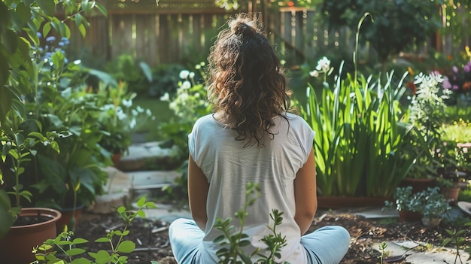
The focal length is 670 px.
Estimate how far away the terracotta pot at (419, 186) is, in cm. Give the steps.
Endpoints: (398, 185), (436, 185)
True size ≈ 22.2 cm
Apparent size = 436 - 398 = 38 px
Distance = focal length * true size / apparent size = 670 * 22.2 / 38 = 391.4 cm
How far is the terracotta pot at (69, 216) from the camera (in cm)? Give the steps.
Endpoints: (83, 205), (57, 233)
True size ≈ 22.1 cm
Apparent size = sqrt((83 - 57)^2 + (233 - 205)^2) = 38 px
Distance = focal length * true size / apparent size = 670 * 22.1 / 38 = 389.7 cm
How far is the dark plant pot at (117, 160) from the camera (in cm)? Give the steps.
Endpoints: (119, 152), (114, 166)
True size ≈ 12.1 cm
Apparent size = sqrt((119 - 114)^2 + (166 - 152)^2) = 15 px
Distance = focal length * true size / apparent size = 670 * 12.1 / 15 = 540.5 cm
